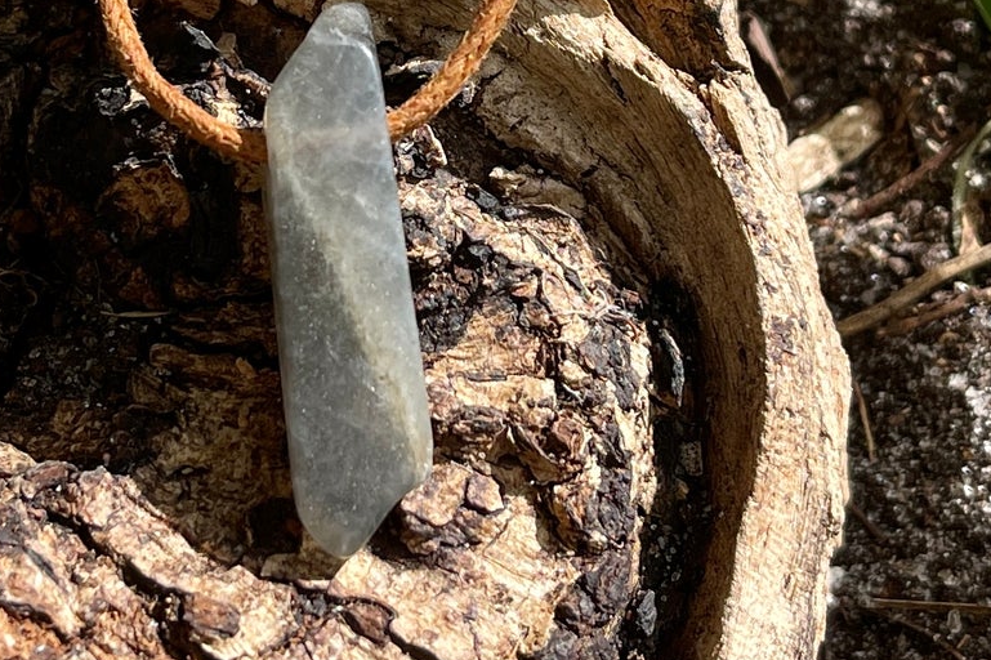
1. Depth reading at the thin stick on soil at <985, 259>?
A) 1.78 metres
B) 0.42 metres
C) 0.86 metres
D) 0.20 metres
D
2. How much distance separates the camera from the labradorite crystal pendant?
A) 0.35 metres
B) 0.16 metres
B
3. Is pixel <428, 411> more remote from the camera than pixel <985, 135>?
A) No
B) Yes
A
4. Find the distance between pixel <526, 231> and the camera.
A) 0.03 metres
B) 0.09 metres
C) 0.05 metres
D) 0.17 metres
D
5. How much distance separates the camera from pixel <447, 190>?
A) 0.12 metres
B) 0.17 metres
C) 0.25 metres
B
